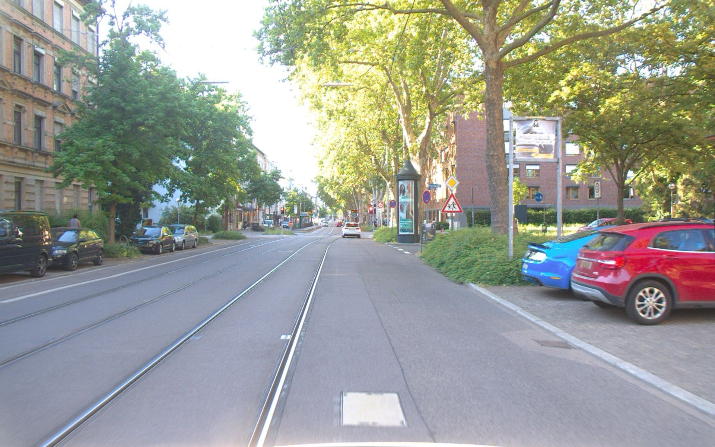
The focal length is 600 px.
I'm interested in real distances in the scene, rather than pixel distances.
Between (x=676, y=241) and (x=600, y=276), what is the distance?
4.27 ft

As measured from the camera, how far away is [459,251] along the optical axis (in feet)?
56.7

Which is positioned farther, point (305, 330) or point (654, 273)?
point (654, 273)

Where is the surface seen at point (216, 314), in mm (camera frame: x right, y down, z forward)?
(-2383, 1470, 9766)

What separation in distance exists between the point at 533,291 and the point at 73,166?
66.7 feet

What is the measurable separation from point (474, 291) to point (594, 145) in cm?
2086

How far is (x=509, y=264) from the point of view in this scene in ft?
48.4

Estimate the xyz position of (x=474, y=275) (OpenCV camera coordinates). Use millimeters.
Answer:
(2856, 1348, 15389)

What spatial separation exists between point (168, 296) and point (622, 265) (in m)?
8.49

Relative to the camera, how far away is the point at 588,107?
1300 inches

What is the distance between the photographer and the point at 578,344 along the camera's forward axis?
8301 mm

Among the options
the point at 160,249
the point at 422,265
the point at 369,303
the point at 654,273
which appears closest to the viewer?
the point at 654,273

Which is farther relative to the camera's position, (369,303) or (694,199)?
(694,199)

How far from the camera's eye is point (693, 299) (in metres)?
9.30

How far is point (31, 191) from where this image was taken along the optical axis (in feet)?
103

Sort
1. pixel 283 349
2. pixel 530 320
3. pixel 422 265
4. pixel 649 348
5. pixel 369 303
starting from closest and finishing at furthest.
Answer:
pixel 283 349 < pixel 649 348 < pixel 530 320 < pixel 369 303 < pixel 422 265

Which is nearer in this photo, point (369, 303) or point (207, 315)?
point (207, 315)

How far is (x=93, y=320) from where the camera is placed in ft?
30.7

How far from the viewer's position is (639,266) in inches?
367

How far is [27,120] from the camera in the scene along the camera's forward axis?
31.2 m

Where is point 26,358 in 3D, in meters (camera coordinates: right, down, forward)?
(-3.75, 1.48, 6.71)

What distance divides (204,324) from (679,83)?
60.2 feet

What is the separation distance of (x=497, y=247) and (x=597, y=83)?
20.7 meters
